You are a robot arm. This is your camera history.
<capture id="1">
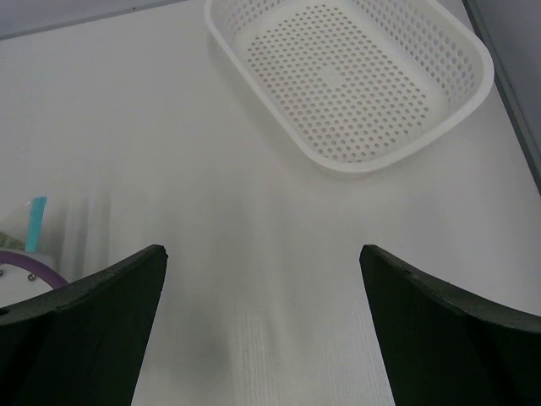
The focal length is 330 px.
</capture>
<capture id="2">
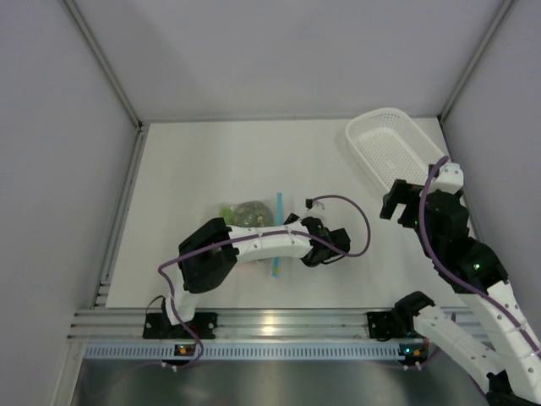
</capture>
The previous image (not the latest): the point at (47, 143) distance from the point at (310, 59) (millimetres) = 427
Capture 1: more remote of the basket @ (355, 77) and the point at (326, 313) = basket @ (355, 77)
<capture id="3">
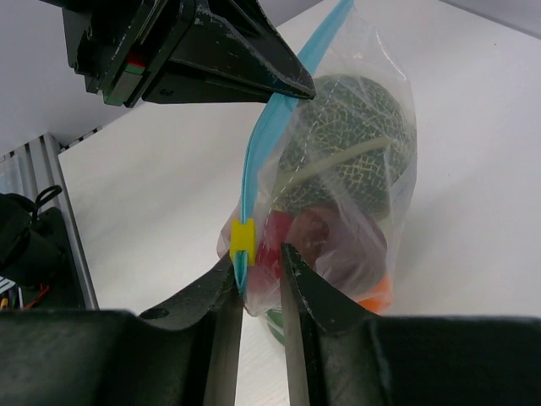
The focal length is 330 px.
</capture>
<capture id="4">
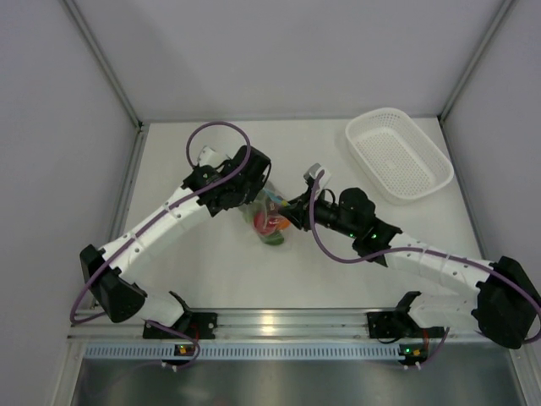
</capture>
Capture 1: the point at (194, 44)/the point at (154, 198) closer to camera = point at (154, 198)
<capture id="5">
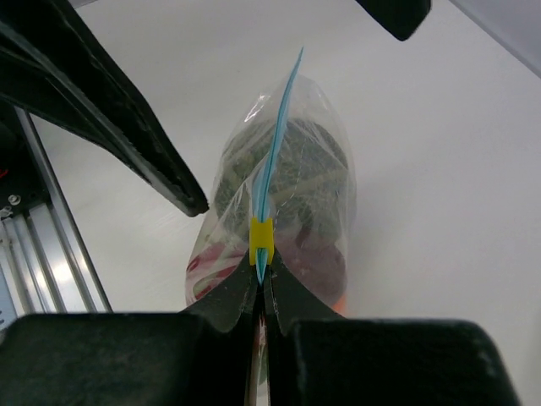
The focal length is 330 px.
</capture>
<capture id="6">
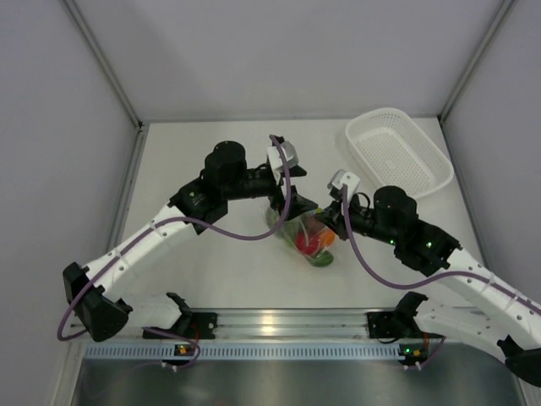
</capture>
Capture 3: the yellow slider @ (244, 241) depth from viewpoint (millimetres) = 121
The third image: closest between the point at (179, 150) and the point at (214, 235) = point at (214, 235)
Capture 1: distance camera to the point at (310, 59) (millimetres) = 492
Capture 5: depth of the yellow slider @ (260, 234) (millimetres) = 126
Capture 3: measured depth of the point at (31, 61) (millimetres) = 542
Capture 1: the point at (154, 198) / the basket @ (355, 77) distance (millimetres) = 329
